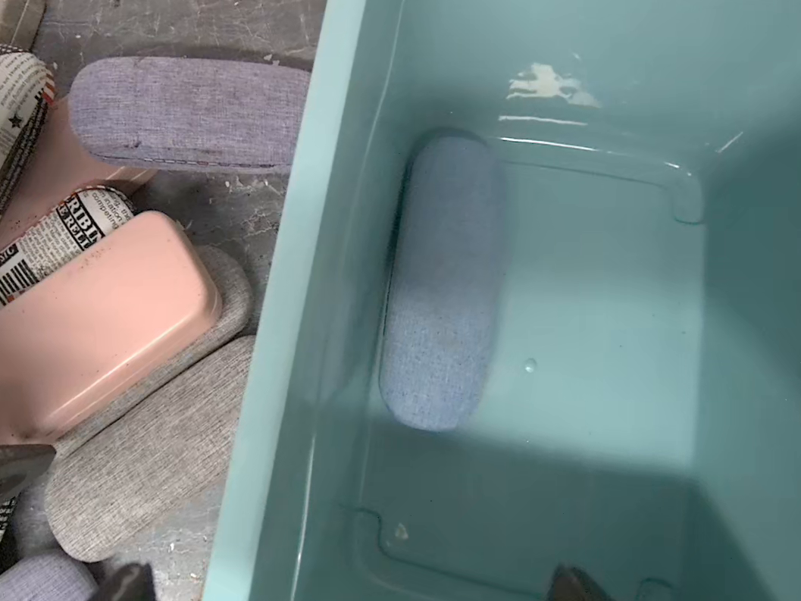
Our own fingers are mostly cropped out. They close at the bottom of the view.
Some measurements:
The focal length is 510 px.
left shift needed to align gripper with the teal tub @ column 771, row 56?
Answer:
no
Looking at the image, does the pink case @ column 124, row 305 sit to the right of the end effector?
Answer:
no
Depth to the teal tub @ column 771, row 56, please. Answer in a sentence.
Answer:
It's about 225 millimeters away.
Report the depth value at the pink case @ column 124, row 305. Answer in a sentence.
Answer:
It's 272 millimeters away.
